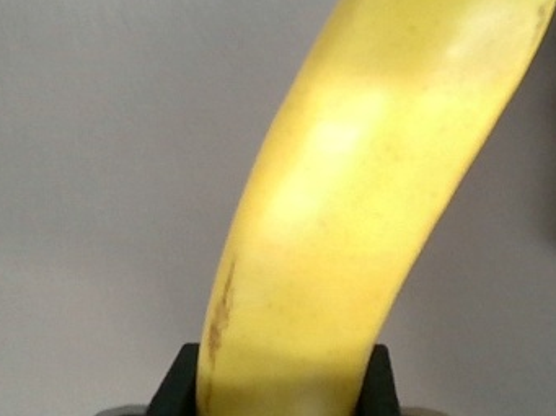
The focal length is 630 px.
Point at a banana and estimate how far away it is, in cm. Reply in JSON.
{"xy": [416, 64], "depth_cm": 10.7}
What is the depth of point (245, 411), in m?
0.12
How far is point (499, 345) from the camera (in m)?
0.23
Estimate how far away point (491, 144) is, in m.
0.21
